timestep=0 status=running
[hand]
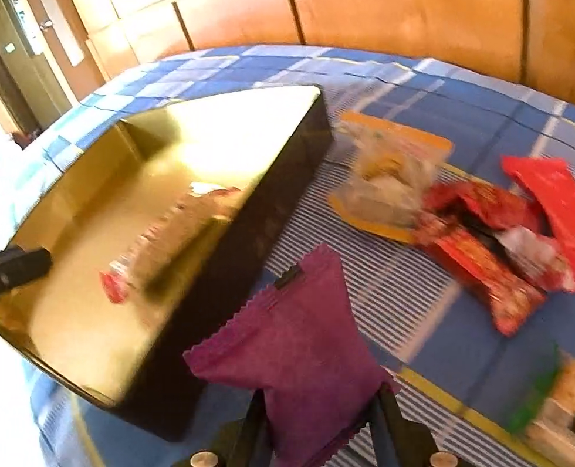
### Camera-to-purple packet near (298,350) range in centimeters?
9.8 centimeters

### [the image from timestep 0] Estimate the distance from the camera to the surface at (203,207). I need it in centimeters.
26.7 centimeters

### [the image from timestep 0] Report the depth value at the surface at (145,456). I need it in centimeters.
15.6 centimeters

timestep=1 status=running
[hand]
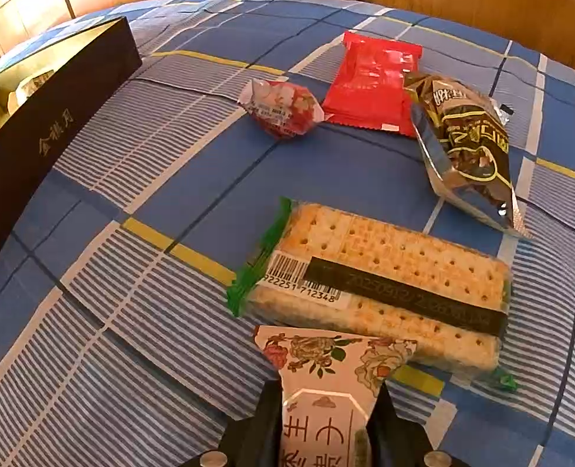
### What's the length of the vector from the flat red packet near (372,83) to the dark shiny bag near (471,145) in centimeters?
9.2 centimeters

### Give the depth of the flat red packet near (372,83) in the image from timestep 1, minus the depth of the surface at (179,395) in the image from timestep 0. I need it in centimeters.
5.5 centimeters

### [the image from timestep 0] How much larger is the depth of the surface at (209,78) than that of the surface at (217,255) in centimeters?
37.7 centimeters

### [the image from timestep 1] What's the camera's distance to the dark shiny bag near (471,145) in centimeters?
14.7 centimeters

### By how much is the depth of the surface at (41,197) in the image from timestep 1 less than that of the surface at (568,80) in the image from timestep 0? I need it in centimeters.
10.9 centimeters

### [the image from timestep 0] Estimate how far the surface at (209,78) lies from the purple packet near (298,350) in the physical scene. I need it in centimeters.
56.0 centimeters

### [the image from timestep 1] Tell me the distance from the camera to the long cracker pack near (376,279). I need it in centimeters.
12.1 centimeters

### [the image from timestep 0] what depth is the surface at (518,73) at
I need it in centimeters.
35.8 centimeters

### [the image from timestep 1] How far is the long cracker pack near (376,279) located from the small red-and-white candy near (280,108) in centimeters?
10.9 centimeters

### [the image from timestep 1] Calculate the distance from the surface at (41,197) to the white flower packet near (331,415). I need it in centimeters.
22.0 centimeters

